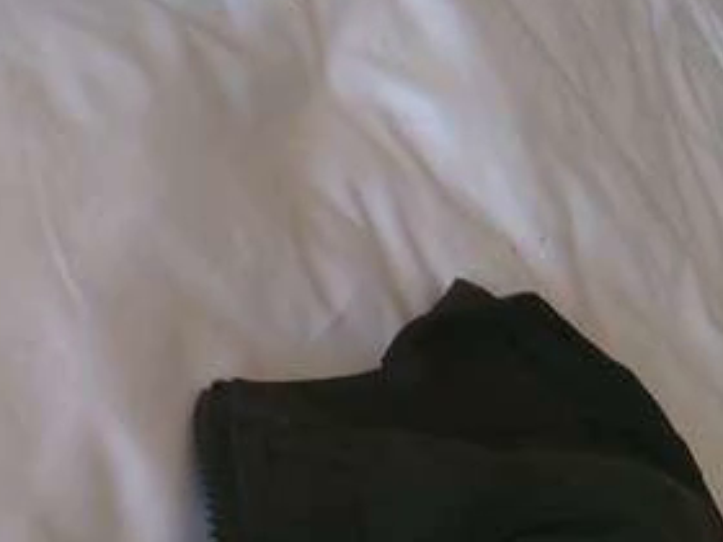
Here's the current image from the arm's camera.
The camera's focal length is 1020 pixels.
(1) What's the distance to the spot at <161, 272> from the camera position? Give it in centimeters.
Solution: That's 27.4 cm.
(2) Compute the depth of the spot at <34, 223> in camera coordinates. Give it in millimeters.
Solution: 245 mm from the camera.
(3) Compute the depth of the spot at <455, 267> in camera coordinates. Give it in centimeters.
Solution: I'd say 42.5 cm.
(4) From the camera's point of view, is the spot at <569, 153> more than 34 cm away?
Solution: Yes.
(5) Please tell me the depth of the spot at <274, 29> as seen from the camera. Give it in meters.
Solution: The spot at <274, 29> sits about 0.417 m away.
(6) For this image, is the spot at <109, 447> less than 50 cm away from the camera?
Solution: Yes.
